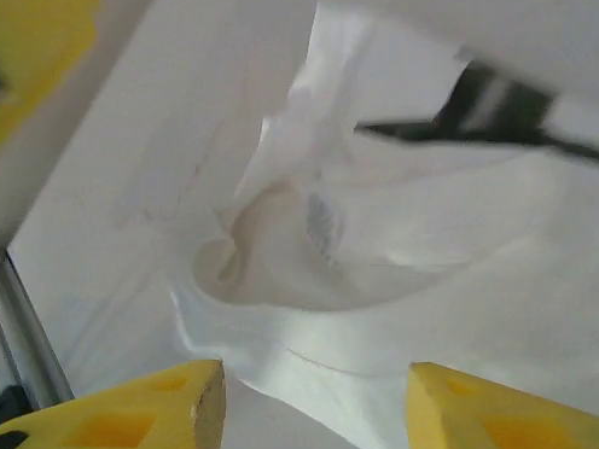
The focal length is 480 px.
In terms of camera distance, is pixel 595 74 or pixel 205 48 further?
pixel 205 48

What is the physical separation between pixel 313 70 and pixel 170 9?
0.209 m

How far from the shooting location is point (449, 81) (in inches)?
9.60

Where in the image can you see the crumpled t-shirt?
(408, 227)

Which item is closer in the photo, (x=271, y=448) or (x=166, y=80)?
(x=271, y=448)

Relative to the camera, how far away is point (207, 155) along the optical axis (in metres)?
0.346

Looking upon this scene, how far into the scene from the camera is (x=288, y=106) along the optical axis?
12.21 inches

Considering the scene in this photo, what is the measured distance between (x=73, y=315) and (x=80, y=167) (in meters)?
0.146

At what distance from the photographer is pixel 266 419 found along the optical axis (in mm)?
254

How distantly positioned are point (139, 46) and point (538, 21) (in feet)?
1.175

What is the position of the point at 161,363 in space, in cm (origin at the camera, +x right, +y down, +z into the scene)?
(-9.0, 9.1, 31.2)

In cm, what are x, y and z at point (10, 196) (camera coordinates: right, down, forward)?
(-31.9, -3.2, 52.6)

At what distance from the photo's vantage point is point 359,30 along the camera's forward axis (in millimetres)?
294

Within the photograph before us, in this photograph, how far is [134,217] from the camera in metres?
0.375

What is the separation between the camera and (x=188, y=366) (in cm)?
8.8

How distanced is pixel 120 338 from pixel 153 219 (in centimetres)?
9.0

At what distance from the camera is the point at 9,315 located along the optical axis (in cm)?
45.0

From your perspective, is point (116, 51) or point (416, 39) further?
point (116, 51)
